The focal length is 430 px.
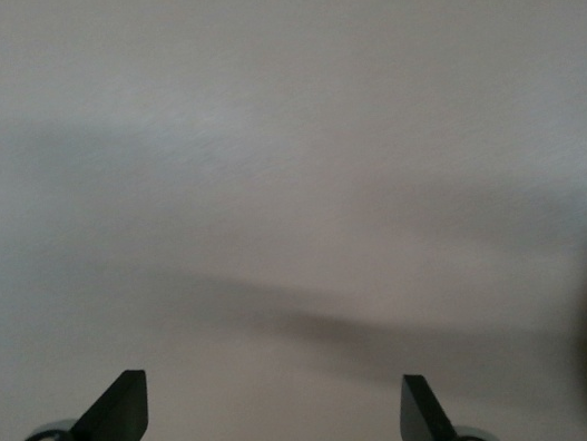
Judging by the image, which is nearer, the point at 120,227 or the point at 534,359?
the point at 534,359

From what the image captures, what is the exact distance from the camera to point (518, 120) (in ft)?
0.682

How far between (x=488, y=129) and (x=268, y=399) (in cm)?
18.9

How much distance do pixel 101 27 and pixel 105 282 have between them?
5.70 inches

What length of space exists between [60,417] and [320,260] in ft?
0.657

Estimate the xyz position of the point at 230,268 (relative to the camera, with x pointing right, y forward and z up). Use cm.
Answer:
(-3.6, 24.4, -2.7)

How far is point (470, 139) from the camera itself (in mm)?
213

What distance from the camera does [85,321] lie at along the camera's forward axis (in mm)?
265

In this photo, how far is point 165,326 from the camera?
0.837 feet

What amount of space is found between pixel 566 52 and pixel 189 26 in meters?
0.187

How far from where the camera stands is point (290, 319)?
24.1 centimetres

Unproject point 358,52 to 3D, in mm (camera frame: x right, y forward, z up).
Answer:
(33, 218, 84)

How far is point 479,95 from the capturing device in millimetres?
210

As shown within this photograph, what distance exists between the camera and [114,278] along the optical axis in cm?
25.8

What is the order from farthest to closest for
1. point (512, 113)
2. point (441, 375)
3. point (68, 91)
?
point (68, 91), point (441, 375), point (512, 113)

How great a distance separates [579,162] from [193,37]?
0.674 ft

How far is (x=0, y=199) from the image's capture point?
26.6 centimetres

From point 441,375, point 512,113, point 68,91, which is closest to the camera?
point 512,113

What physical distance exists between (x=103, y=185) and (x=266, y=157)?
99 mm

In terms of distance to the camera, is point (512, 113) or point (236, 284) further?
point (236, 284)

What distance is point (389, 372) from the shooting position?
9.20 inches

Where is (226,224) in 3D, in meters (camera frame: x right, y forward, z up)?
(-0.037, 0.241, -0.002)

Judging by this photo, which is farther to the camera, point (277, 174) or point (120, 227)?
point (120, 227)
